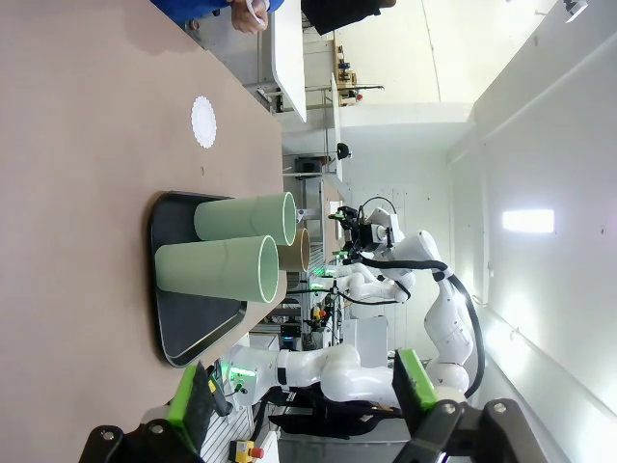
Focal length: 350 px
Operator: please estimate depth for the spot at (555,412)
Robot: 2.06 meters
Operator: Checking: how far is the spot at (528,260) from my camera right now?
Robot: 2.87 meters
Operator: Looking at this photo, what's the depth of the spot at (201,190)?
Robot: 0.60 meters
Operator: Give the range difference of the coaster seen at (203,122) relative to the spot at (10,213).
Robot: 0.37 meters
